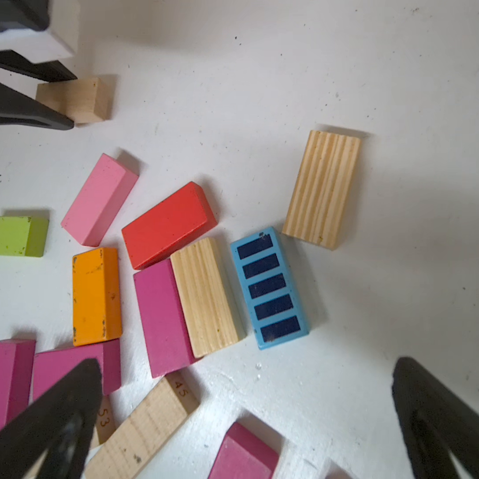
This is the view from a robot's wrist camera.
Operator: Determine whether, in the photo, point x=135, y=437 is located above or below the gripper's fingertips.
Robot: below
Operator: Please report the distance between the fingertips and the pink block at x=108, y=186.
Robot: 17.0 cm
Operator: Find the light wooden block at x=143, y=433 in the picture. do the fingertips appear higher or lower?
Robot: higher
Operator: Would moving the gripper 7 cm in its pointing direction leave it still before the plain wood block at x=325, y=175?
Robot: yep
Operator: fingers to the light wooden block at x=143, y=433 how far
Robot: 11.9 cm
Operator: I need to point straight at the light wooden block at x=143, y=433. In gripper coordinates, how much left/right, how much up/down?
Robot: left: 5.7 cm, down: 9.7 cm
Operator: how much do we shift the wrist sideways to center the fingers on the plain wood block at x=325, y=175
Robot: right: 4.8 cm
